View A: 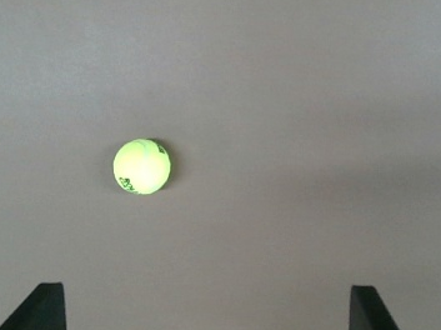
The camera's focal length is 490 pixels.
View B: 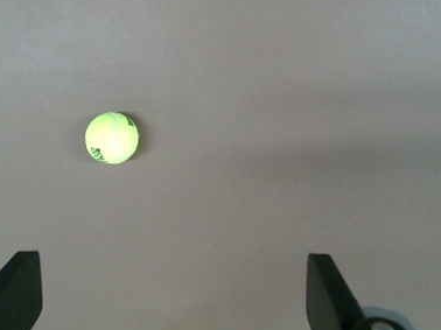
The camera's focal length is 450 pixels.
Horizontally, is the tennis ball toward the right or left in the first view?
Left.
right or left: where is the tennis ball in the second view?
Left.
